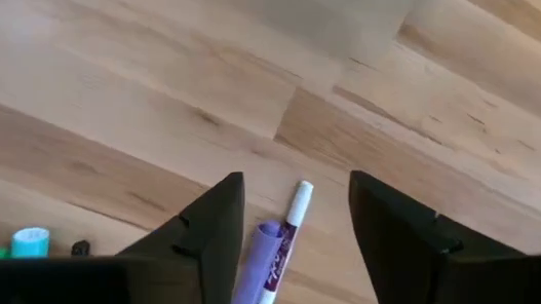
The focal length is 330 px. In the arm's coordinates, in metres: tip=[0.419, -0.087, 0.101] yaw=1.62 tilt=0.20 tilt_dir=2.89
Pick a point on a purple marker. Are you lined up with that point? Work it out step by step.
Purple marker: at (282, 252)
Spot straight below the gripper: (273, 128)
Offset right in the picture ≈ 0.006 m
Offset up in the picture ≈ -0.082 m
Picture right, in the arm's axes = (cos(yaw), sin(yaw)) = (cos(1.62), sin(1.62)) = (-0.049, 0.999)
Picture up, in the arm's axes = (-sin(yaw), cos(yaw)) = (-0.999, -0.049)
Move = offset right × picture right + offset up × picture up = 0.006 × (-0.049, 0.999) + (-0.082) × (-0.999, -0.049) = (0.082, 0.010) m
New position = tip + move = (0.419, -0.087) + (0.082, 0.010) = (0.501, -0.077) m
Length of the move = √(0.082² + 0.010²) = 0.083 m
Lined up (within 0.02 m)? 0.083 ≥ 0.02, so no
